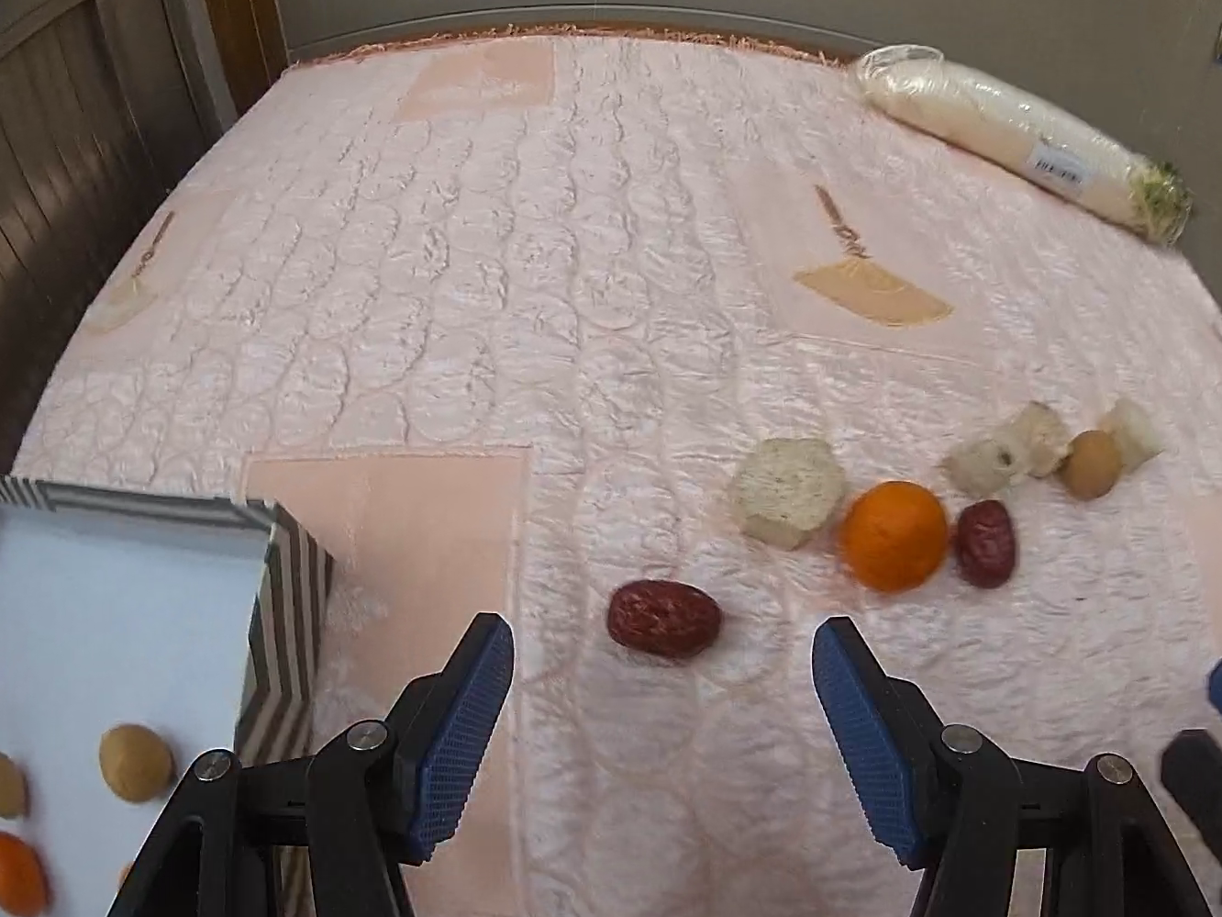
Prompt: In OpenGL-style texture coordinates with v = 0 at the bottom of the image, which has the smaller v, the dark red jujube or the brown longan?
Response: the dark red jujube

Prompt: Suppose a coordinate system puts the brown longan at a lower x than the dark red jujube. Toward which image side, right or left, does x increase?
Response: left

Prompt: If the arms must not cross, with one working from the image's left and the other from its right, which object goes to the right arm, the dark red jujube or the brown longan?
Response: the brown longan

